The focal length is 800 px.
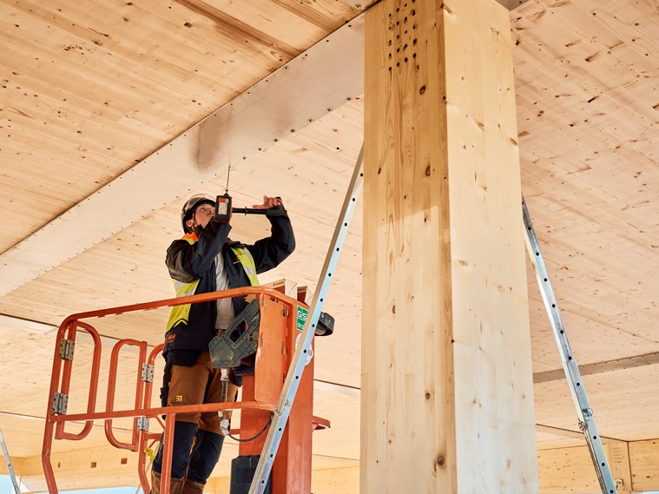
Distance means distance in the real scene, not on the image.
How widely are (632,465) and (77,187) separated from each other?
12.1m

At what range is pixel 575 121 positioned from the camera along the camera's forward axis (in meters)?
4.54

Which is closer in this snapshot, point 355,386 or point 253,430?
point 253,430

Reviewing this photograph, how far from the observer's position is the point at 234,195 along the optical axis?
5561mm

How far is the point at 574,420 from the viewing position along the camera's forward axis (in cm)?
1255

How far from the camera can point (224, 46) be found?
12.8ft

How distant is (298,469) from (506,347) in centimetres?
140

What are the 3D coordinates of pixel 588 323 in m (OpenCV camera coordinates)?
(2.58, 0.76, 7.96)

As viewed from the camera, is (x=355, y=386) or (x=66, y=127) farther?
(x=355, y=386)

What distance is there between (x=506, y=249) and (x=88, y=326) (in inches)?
108

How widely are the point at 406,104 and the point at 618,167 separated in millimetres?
2549

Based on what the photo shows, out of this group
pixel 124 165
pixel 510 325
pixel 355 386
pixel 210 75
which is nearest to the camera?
pixel 510 325

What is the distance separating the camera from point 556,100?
435cm

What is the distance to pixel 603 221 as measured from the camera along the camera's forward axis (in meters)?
5.74

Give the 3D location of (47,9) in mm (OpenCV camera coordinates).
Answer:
(-1304, -1099, 3678)

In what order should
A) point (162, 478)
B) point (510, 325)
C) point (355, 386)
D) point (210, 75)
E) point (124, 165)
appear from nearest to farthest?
point (510, 325) → point (162, 478) → point (210, 75) → point (124, 165) → point (355, 386)

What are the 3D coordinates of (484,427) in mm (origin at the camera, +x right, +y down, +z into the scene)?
(482, 564, 2487)

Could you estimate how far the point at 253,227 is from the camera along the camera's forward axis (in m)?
5.99

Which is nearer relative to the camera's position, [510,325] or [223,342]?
[510,325]

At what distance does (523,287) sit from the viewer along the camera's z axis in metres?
2.83

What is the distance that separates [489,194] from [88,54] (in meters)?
2.26

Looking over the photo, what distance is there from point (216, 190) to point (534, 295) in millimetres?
3290

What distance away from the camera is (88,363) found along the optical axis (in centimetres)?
966
